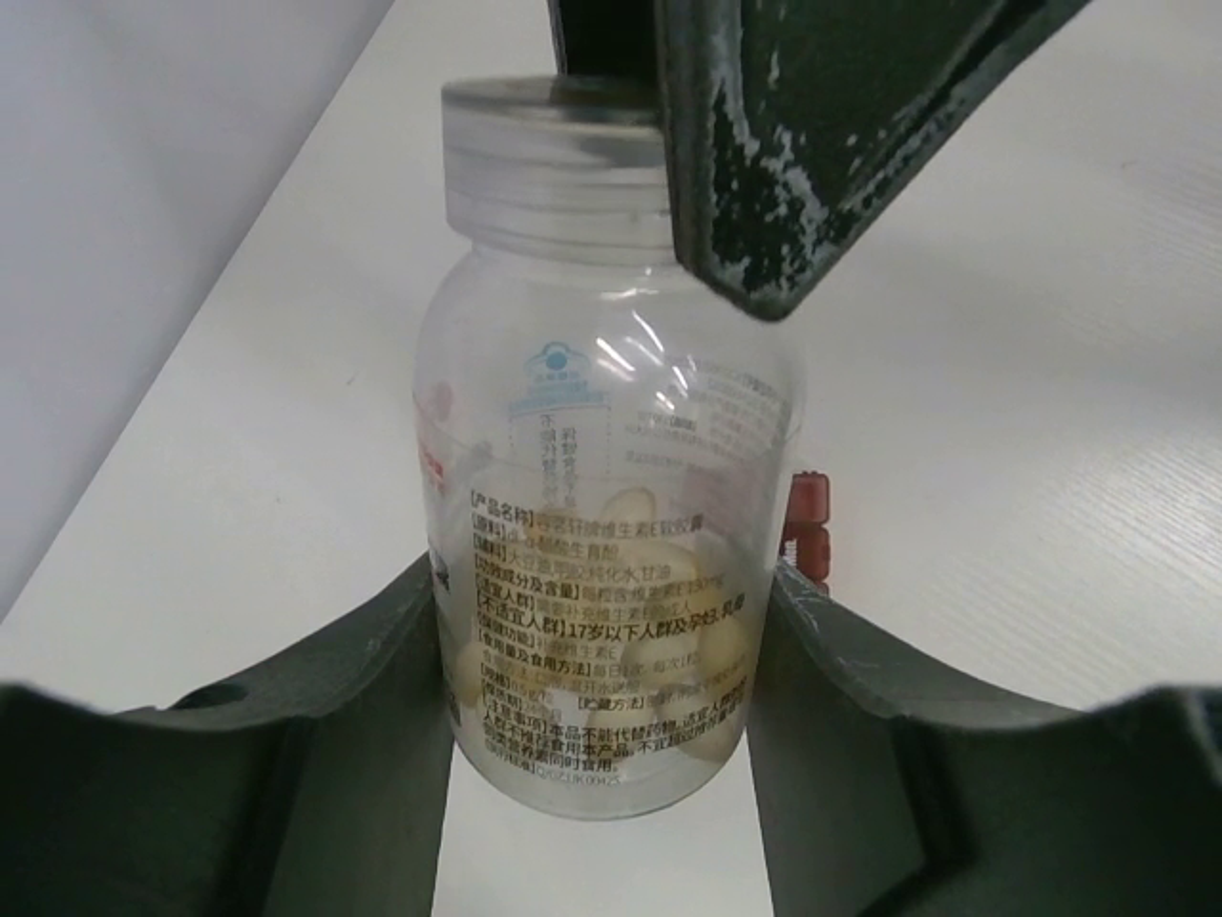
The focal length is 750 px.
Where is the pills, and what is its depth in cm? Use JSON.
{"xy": [573, 669], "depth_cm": 9.8}
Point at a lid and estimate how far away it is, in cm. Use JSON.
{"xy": [543, 134], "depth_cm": 7.1}
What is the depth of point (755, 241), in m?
0.075
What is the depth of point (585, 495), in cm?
8.6
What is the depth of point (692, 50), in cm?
6.5
